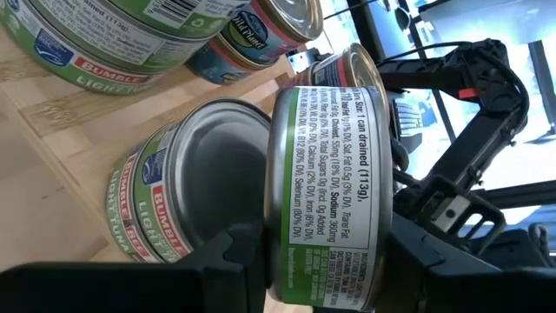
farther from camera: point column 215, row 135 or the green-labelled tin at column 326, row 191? point column 215, row 135
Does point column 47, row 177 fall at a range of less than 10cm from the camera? nope
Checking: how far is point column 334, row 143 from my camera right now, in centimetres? 7.8cm
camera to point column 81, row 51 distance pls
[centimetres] 12.1cm
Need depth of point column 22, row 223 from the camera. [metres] 0.232m
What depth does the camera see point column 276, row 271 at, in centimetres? 7.9cm
